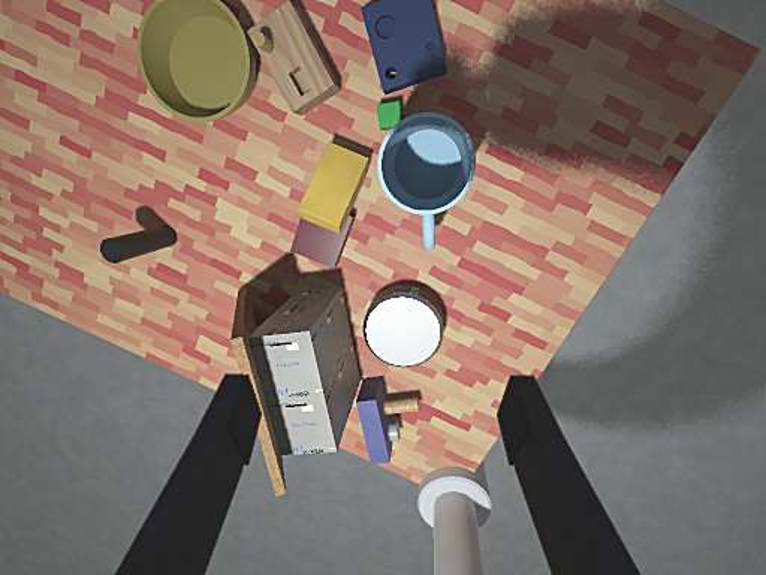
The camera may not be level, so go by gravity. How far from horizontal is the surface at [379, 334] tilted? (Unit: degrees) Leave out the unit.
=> 0
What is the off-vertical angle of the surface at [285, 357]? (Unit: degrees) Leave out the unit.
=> 90
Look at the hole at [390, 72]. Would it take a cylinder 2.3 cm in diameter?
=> No
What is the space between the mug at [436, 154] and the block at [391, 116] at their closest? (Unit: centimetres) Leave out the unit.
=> 0.7
